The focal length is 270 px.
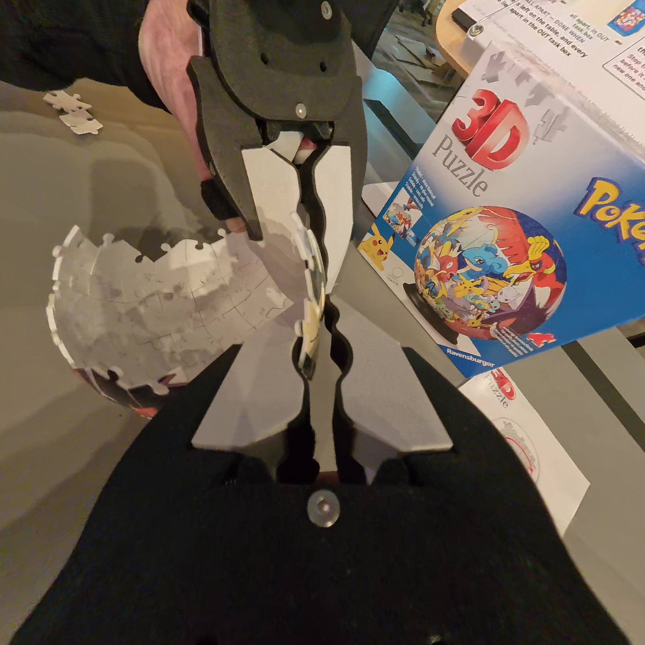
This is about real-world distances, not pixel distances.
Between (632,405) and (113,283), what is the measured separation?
1.967 feet

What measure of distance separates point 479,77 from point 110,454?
0.33m

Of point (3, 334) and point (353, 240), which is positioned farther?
point (353, 240)

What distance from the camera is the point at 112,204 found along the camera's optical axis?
24.0 centimetres

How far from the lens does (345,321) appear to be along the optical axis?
0.357ft

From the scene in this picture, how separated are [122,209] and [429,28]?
573.5 cm

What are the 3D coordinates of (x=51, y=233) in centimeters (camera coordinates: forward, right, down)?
(21.1, -21.1, -6.9)

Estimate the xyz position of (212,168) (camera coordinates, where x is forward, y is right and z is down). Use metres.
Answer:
(0.123, -0.050, -0.070)

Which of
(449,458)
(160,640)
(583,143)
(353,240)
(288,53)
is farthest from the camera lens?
(353,240)

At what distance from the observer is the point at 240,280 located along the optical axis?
0.629 ft

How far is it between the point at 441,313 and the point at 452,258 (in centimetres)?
5.9

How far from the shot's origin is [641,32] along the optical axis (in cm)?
21.7

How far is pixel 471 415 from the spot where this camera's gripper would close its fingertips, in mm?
98

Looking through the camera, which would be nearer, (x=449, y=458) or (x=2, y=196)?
(x=449, y=458)

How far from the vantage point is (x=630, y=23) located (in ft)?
0.72

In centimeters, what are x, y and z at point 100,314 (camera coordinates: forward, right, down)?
(14.5, -11.9, -0.4)

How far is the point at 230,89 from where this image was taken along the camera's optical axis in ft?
0.36

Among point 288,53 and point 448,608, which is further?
point 288,53

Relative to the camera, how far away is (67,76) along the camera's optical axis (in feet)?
0.60

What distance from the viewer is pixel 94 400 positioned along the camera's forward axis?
0.567 feet

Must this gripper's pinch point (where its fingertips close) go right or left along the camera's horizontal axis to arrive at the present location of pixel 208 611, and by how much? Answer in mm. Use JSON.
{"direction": "left", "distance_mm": 17}

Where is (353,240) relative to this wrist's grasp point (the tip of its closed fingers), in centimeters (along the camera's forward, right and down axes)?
(17.9, 3.8, -8.5)

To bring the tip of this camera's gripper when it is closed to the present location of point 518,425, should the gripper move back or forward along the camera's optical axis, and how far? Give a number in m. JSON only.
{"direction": "forward", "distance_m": 0.131}

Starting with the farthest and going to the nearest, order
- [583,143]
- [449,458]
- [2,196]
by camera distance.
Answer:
[2,196] > [583,143] > [449,458]

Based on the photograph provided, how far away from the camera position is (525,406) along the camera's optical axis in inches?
11.78

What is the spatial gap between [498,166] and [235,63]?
7.04 inches

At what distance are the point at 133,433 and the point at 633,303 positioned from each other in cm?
32.6
